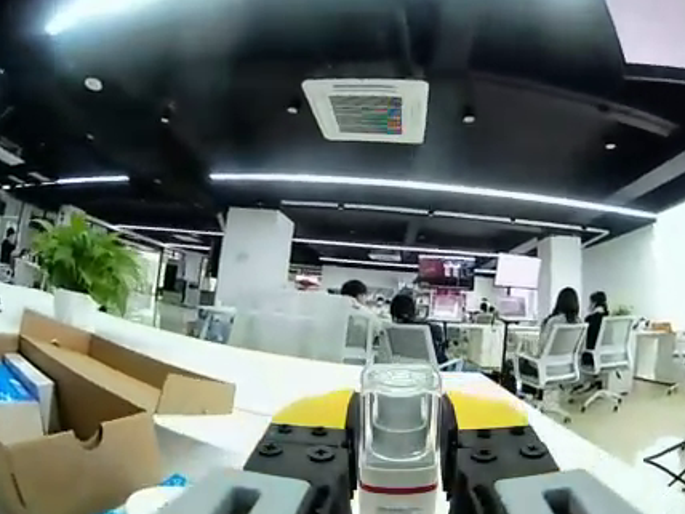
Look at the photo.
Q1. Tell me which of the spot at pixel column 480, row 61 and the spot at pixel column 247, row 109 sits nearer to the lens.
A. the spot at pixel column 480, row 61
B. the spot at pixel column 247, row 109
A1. A.

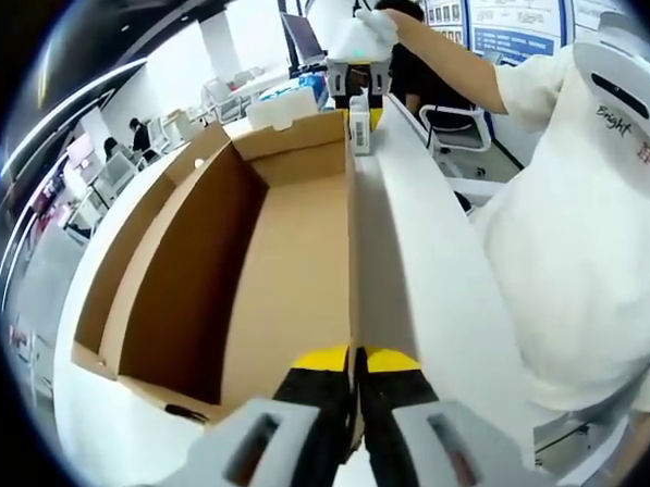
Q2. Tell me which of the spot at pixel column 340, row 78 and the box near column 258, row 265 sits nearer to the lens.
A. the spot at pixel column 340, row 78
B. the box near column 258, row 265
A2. B.

